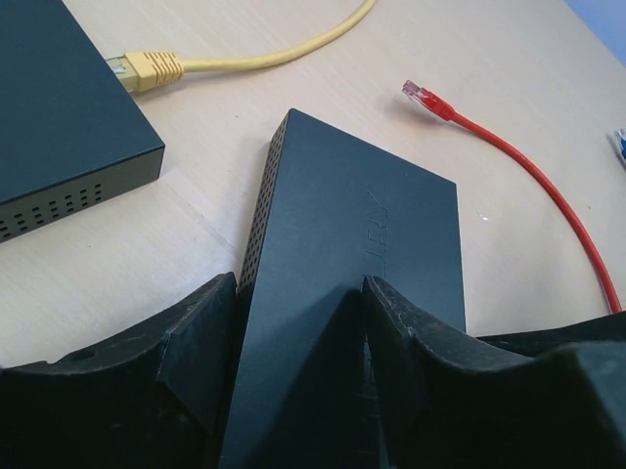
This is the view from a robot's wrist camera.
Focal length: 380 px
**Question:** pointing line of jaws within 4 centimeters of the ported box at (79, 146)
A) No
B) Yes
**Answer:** A

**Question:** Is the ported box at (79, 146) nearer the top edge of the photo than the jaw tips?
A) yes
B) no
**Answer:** A

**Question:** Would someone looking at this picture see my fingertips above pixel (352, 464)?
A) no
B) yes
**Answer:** B

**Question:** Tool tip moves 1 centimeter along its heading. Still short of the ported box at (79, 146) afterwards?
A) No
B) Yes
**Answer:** B

